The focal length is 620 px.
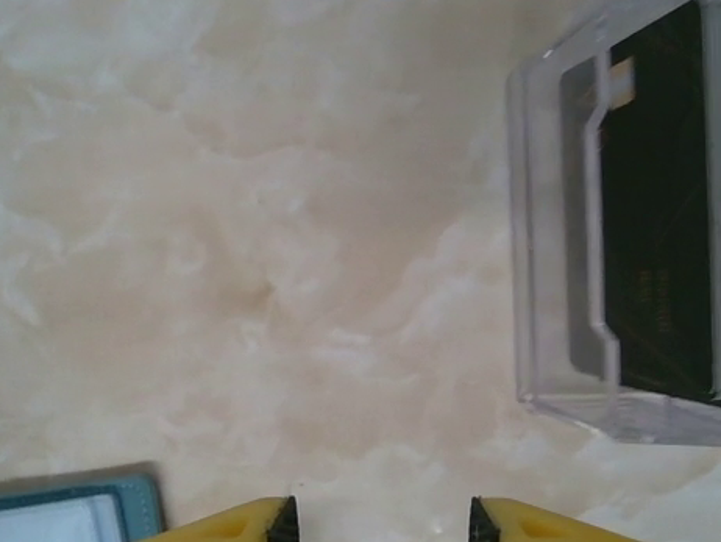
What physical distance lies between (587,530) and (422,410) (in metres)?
0.119

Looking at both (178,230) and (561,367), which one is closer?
(561,367)

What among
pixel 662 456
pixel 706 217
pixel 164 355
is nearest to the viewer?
pixel 706 217

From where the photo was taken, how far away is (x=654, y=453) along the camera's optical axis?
0.181 meters

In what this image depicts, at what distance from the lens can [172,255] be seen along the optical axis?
0.685 feet

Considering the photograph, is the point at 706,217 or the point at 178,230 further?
the point at 178,230

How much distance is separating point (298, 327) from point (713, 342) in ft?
0.395

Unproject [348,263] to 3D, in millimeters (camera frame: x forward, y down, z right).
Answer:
(198, -2, -4)

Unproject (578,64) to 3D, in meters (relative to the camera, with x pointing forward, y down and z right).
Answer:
(0.188, -0.063, 0.067)

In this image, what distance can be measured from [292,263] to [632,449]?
12.1 centimetres

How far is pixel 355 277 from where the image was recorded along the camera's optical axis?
0.198 m

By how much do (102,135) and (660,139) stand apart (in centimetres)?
17.5

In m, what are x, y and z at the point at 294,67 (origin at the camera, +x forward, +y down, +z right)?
(0.203, -0.066, -0.021)

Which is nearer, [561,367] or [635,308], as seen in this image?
[635,308]

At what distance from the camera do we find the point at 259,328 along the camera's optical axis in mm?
203

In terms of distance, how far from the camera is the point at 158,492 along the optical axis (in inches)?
8.18

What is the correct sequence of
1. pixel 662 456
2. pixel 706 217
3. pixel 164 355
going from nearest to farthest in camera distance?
pixel 706 217 < pixel 662 456 < pixel 164 355

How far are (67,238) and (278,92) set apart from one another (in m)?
0.089

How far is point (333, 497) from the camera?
197 mm

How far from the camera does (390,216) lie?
0.196m

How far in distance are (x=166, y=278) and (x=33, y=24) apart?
10.1 cm

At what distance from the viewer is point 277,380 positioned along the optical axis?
0.661 ft

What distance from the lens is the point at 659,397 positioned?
0.589ft
